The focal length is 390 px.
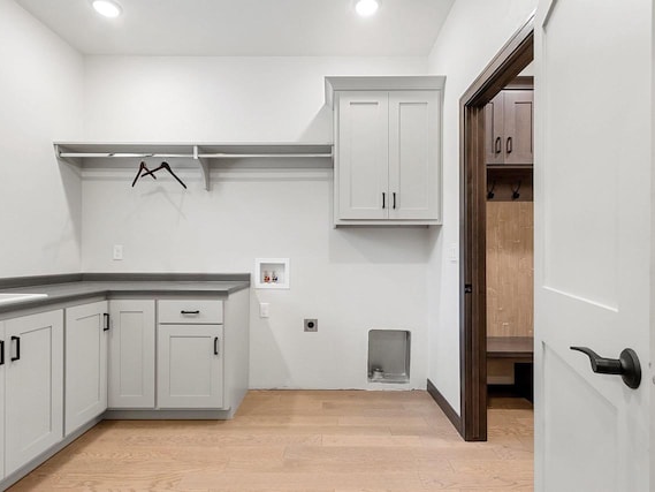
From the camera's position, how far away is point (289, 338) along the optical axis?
3.01 m

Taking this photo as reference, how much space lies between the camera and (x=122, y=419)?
95.6 inches

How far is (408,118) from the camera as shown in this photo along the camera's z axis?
2657 mm

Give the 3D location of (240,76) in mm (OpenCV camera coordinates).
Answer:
(-675, -1303, 2989)

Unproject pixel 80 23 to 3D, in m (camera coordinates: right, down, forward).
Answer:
(-1.64, -1.47, 2.54)

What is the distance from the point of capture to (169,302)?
2376 mm

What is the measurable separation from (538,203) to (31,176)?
2.82m

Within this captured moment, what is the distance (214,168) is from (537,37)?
2.35 metres

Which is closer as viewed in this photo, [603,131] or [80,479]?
[603,131]

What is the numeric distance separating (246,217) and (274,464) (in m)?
1.72

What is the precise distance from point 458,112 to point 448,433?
1904 millimetres

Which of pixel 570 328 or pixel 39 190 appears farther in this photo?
pixel 39 190

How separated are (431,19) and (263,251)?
196 centimetres

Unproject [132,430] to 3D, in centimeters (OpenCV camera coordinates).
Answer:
(-116, 109, 229)

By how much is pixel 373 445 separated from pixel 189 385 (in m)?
1.15

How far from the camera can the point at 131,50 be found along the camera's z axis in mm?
2881

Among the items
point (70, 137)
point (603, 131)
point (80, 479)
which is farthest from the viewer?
point (70, 137)

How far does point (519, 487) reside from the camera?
179cm

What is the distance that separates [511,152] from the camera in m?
2.67

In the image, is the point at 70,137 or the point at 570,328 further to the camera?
the point at 70,137

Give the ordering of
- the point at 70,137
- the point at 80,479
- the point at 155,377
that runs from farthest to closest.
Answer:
the point at 70,137
the point at 155,377
the point at 80,479

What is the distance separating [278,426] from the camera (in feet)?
7.74

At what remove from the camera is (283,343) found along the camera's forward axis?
3002 millimetres
